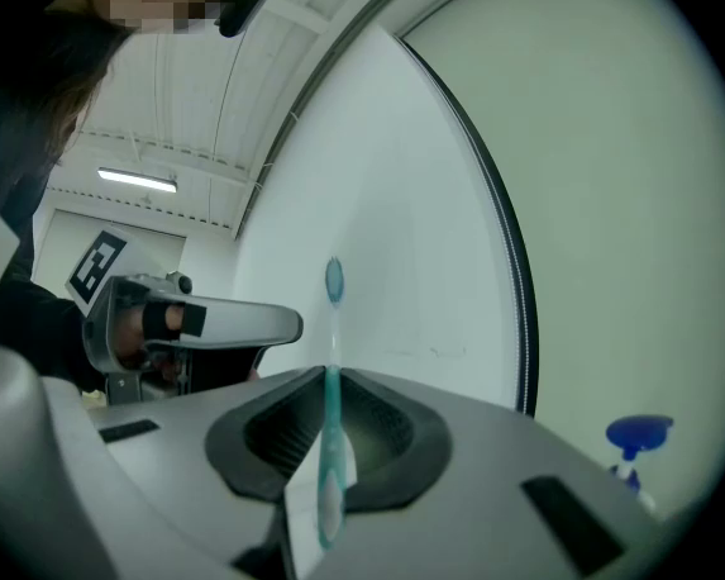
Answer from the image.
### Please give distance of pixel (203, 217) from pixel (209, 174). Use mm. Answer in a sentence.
As the crow flies, pixel (203, 217) to pixel (209, 174) is 1444 millimeters.

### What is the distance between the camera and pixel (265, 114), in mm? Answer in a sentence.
In this image, the depth of pixel (265, 114) is roughly 1137 millimeters.

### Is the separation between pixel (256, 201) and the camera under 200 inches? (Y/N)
Y

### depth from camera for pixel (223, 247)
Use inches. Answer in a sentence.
Pixel (223, 247) is at a depth of 118.4 inches.

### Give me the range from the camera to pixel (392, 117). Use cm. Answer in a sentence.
The z-distance from the camera to pixel (392, 117) is 31.2 centimeters.

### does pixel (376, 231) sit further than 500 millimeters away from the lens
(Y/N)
N

